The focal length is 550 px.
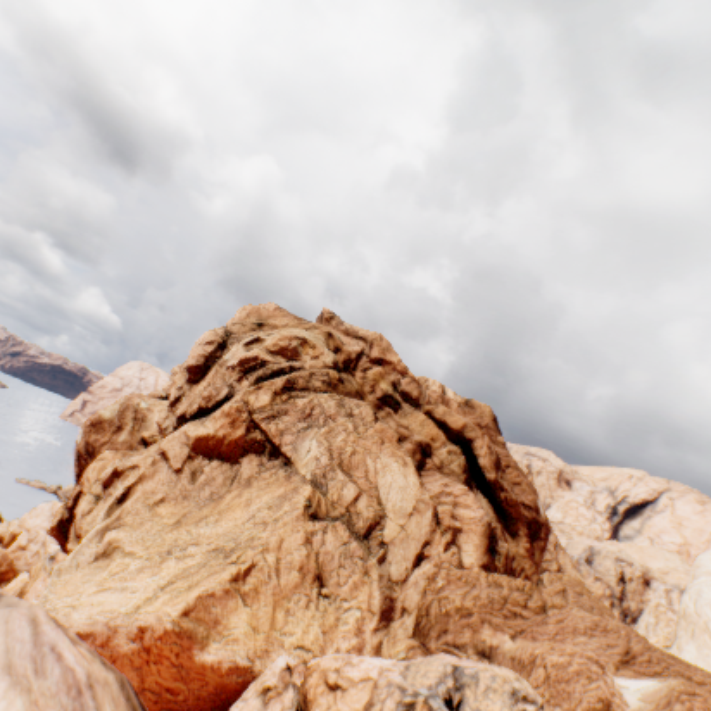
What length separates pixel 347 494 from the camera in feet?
110

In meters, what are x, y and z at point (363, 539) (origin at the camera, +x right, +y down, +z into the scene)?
(0.30, 10.59, 32.78)

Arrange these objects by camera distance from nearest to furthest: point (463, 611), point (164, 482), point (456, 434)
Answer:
point (463, 611) < point (164, 482) < point (456, 434)

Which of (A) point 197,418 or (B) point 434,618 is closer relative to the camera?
(B) point 434,618

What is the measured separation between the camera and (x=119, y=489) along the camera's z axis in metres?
32.9

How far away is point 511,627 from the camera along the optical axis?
2893 cm

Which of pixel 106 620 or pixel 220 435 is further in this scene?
pixel 220 435

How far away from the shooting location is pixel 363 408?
3795 centimetres

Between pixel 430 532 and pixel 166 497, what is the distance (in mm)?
16140

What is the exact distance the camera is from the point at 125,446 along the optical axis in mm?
48039

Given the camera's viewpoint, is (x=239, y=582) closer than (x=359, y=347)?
Yes

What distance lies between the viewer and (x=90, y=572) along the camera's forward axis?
29148 millimetres

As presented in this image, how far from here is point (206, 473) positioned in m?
34.1

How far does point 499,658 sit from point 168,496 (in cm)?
1937

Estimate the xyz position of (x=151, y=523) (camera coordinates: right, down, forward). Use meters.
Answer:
(-11.65, 9.59, 31.38)

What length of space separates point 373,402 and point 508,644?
18.6 metres

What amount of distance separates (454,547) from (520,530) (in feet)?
33.4

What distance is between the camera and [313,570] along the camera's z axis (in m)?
30.2

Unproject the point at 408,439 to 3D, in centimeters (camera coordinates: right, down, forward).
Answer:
(362, 612, 4078)

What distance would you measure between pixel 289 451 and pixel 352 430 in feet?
14.7

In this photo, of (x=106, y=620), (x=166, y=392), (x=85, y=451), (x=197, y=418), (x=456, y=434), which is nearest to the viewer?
(x=106, y=620)

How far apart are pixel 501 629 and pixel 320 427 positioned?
14589 mm

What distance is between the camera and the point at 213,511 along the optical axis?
3232cm
